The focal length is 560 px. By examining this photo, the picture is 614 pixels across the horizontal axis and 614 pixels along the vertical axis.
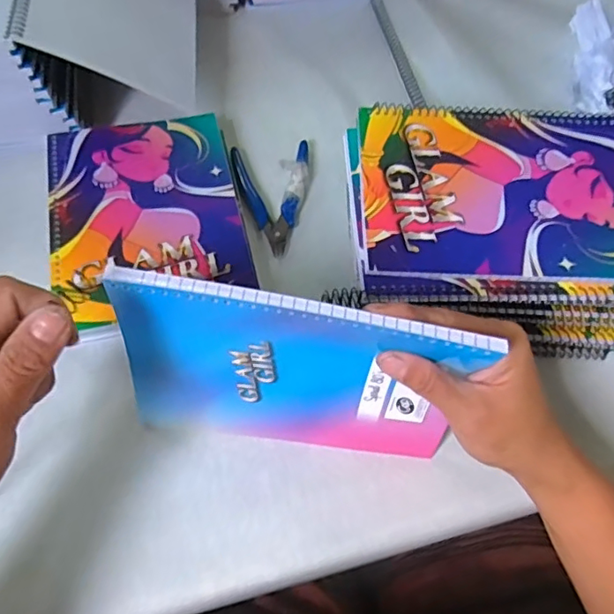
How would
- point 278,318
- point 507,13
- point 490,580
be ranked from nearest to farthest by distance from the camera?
point 278,318 < point 490,580 < point 507,13

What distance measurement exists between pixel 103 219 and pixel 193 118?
132 millimetres

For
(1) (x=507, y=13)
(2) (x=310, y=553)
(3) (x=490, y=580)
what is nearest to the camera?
(2) (x=310, y=553)

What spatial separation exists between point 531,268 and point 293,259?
0.180m

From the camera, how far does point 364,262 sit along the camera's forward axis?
1.167 ft

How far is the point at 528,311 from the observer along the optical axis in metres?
0.375

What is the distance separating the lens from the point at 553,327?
0.390 metres

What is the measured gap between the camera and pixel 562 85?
1.810ft

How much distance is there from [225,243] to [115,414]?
148 mm

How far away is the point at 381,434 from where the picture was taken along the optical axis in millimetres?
385

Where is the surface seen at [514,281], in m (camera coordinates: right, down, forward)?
(0.131, -0.016, 0.355)

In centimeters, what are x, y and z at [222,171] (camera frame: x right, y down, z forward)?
(-7.1, -11.4, 46.2)

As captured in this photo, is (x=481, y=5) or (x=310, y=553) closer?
(x=310, y=553)

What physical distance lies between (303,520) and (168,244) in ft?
0.724

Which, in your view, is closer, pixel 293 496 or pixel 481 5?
pixel 293 496

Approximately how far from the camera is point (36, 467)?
358 mm

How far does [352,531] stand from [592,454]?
17.5 cm

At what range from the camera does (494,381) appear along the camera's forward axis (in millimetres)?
291

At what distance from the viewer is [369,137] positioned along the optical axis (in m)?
0.404

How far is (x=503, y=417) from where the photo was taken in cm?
29.0

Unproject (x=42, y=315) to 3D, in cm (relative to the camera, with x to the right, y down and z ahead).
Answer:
(-11.3, 0.4, 23.5)

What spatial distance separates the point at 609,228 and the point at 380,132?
0.552 feet
